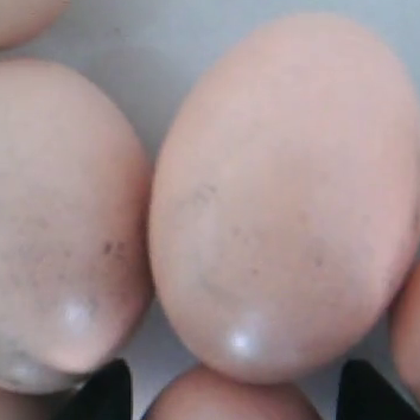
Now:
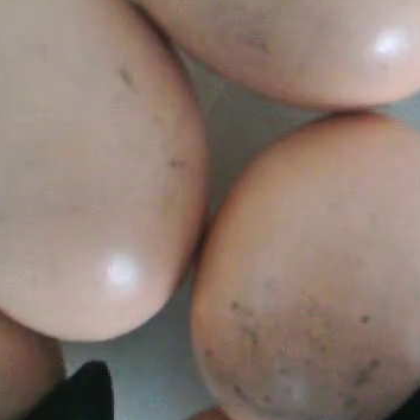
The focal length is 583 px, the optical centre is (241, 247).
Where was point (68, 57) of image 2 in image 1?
out of view
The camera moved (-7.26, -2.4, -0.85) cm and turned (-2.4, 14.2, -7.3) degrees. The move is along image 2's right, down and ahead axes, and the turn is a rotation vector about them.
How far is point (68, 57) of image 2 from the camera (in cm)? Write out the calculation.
Match in image 1: out of view, so can't triangulate
Depth by eye ≈ 7.3 cm
